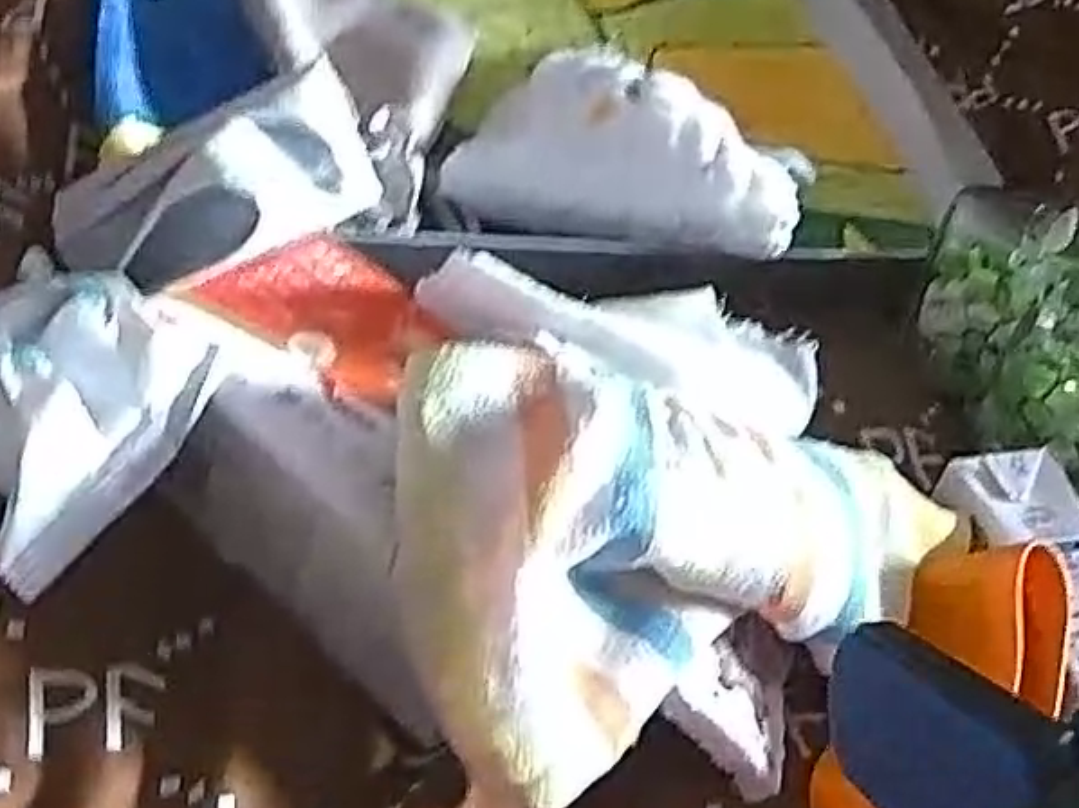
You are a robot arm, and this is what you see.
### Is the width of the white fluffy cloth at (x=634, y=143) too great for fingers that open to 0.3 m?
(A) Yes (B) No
(B) No

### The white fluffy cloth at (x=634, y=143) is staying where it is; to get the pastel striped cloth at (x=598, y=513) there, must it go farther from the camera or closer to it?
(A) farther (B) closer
(A) farther

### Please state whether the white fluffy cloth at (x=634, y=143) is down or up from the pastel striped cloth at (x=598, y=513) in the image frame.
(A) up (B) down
(A) up

